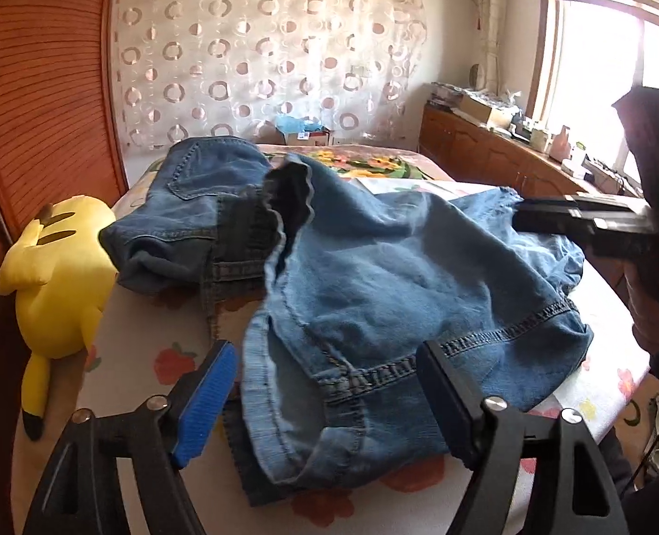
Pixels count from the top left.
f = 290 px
The wooden sideboard near (497, 154) appears at a camera distance of 1.44 metres.
The depth of point (344, 104) is 1.85 metres.
From where the picture was taken, point (344, 49) is about 1.58 metres away.
The nearer to the camera, of point (280, 346) and point (134, 60), is point (280, 346).
